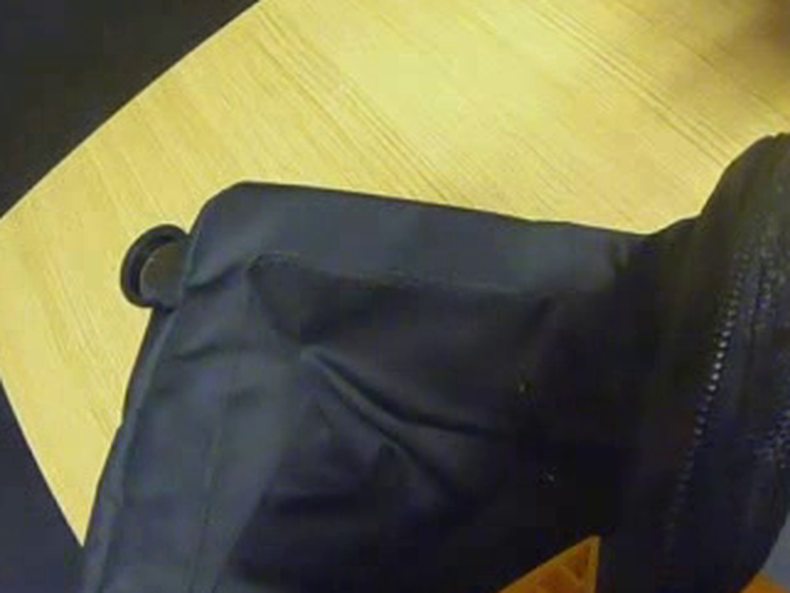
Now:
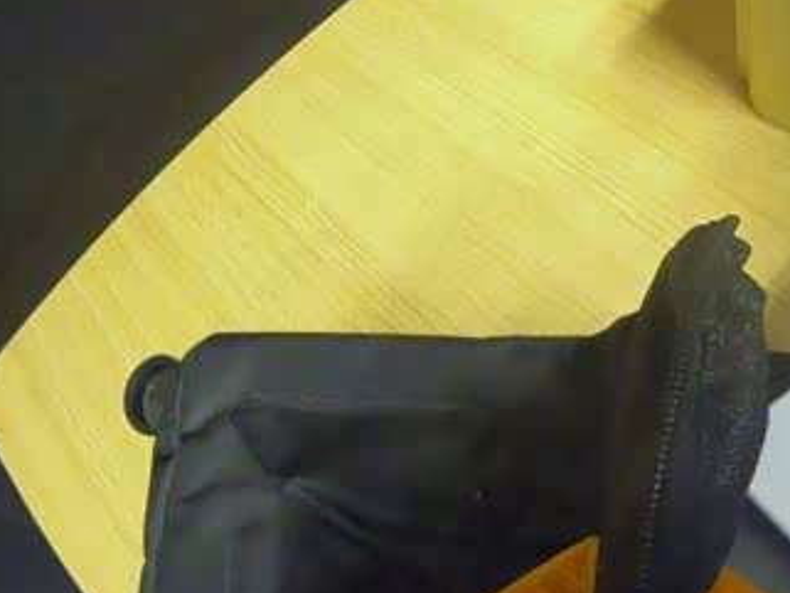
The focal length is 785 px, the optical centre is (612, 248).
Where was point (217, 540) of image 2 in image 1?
[208, 406]
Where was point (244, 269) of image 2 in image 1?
[269, 147]
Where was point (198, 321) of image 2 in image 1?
[217, 185]
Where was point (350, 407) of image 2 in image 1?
[372, 272]
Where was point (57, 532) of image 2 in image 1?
[31, 417]
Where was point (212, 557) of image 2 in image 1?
[199, 425]
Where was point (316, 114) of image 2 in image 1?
[362, 8]
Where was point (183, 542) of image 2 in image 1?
[168, 406]
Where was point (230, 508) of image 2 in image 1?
[228, 372]
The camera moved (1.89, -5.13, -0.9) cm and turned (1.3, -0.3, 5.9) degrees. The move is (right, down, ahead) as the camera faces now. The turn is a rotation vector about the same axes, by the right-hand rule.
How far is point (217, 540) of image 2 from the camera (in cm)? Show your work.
Match in image 1: (208, 406)
Lens distortion: too large to triangulate
Estimated depth ≈ 29.2 cm
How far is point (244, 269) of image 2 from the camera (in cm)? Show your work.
Match in image 1: (269, 147)
Lens distortion: too large to triangulate
Estimated depth ≈ 46.9 cm
